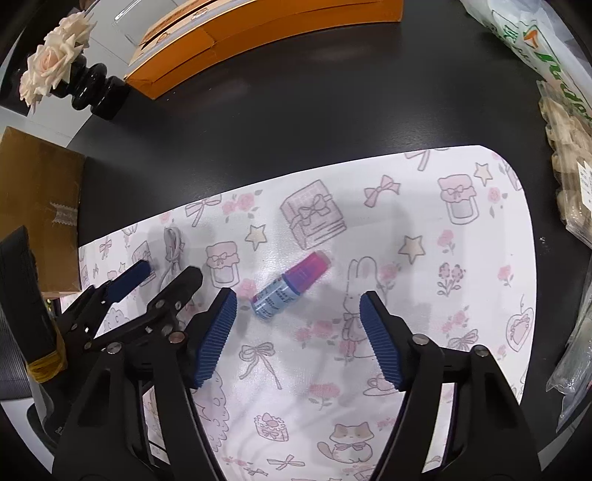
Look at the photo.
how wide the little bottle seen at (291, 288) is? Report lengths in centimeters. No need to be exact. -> 2 cm
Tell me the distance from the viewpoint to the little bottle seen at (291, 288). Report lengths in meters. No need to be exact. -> 0.14 m
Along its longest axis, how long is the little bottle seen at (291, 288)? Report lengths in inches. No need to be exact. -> 2 in
